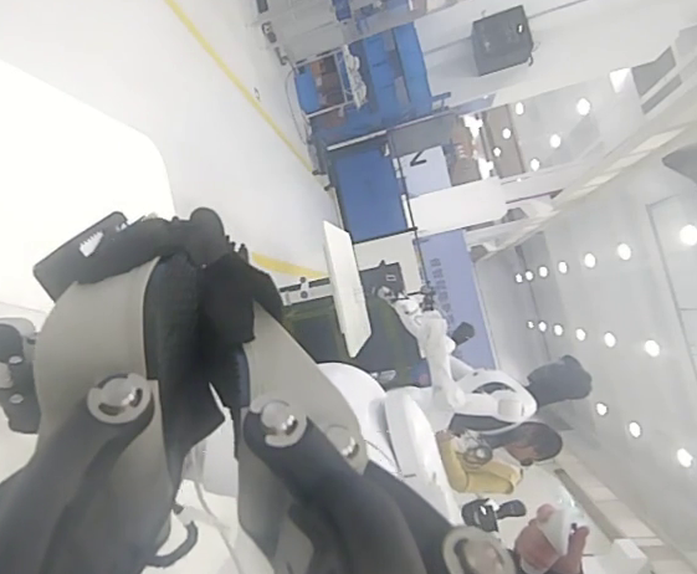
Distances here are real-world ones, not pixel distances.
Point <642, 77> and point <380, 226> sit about 8.9 feet from each other.
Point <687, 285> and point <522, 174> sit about 6.2 feet from each other.
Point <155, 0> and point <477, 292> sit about 15.5 feet from each other.
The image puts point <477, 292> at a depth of 21.7 feet.
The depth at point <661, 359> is 22.5 feet.
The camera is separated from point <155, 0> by 9.3 feet.
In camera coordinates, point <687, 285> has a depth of 21.0 feet.
